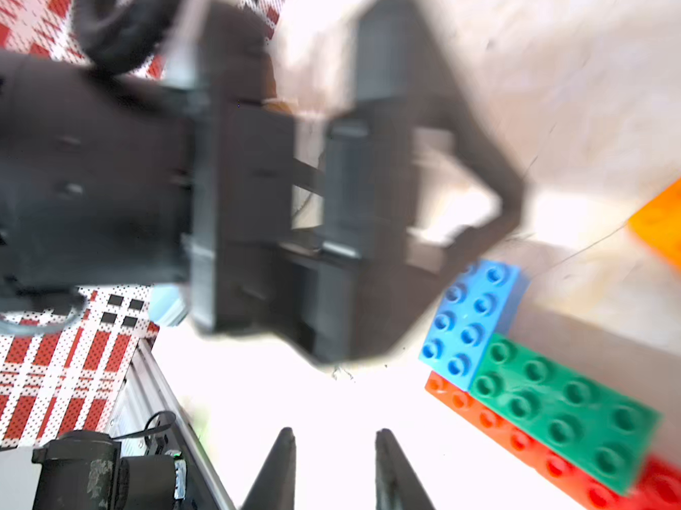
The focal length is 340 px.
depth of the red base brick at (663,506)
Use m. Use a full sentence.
The depth of the red base brick at (663,506) is 0.137 meters.
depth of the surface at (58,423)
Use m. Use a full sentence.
The depth of the surface at (58,423) is 0.567 meters.
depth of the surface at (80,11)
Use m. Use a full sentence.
The depth of the surface at (80,11) is 0.085 meters.
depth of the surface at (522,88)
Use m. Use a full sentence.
The depth of the surface at (522,88) is 0.248 meters.
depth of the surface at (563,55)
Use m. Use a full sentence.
The depth of the surface at (563,55) is 0.236 meters.
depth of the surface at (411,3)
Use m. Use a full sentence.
The depth of the surface at (411,3) is 0.068 meters.
